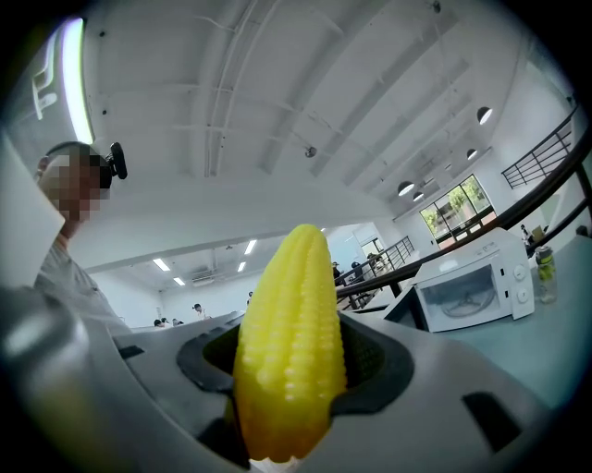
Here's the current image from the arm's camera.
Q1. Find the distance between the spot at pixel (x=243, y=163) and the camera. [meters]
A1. approximately 2.388 m

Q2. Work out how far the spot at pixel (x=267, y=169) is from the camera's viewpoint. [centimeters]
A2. approximately 272.1 cm

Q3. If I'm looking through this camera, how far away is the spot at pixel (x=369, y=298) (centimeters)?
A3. approximately 324.6 cm

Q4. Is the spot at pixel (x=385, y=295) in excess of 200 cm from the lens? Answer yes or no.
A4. yes

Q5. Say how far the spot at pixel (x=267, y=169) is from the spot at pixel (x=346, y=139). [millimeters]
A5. approximately 1923 mm

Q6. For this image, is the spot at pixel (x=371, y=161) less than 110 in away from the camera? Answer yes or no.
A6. no

